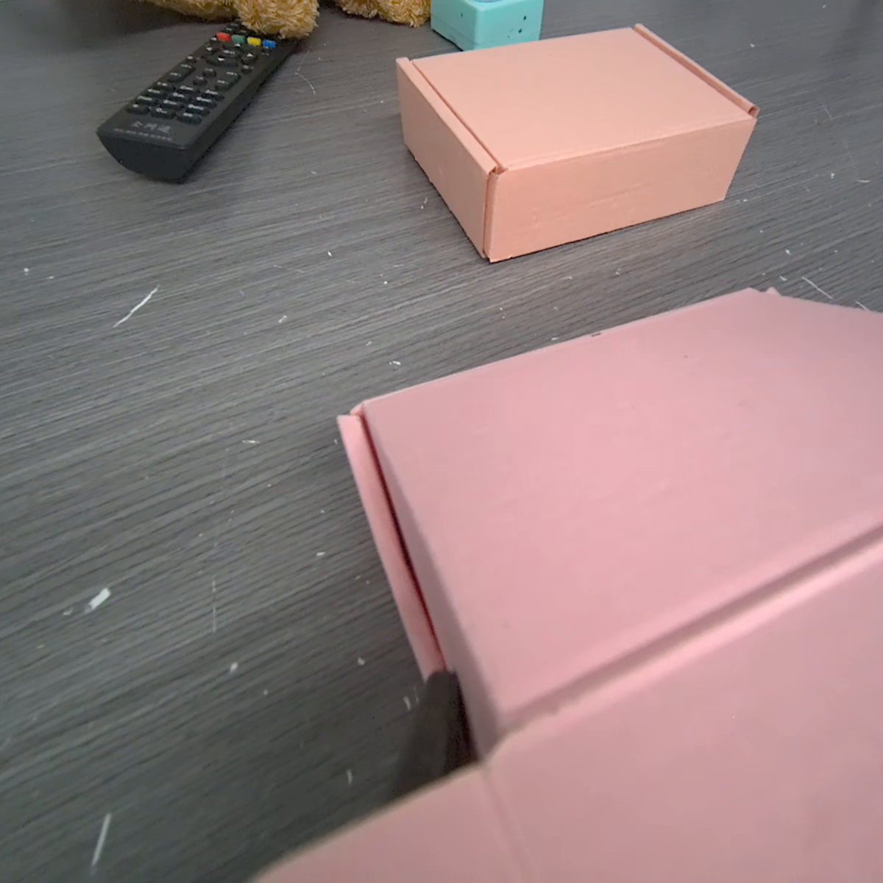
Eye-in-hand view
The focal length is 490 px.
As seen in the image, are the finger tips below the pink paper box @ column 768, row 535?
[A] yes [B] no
[A]

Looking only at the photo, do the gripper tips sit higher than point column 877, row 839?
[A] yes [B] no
[A]

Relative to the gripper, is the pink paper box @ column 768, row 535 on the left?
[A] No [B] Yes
[A]

